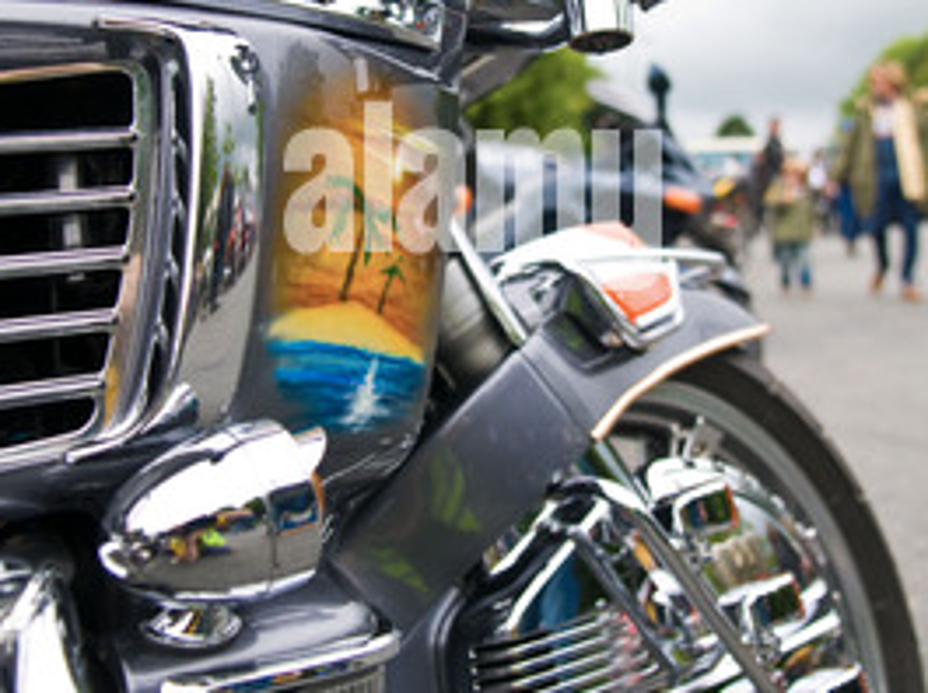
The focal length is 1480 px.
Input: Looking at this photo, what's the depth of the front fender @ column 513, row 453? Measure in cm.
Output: 103.2 cm
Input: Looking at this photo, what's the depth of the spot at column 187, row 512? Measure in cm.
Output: 77.7 cm
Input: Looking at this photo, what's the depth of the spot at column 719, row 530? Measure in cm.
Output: 115.8 cm
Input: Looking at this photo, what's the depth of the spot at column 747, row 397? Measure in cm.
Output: 128.6 cm
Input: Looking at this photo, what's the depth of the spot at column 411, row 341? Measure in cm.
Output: 93.5 cm
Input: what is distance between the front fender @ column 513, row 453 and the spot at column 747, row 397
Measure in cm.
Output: 33.0 cm
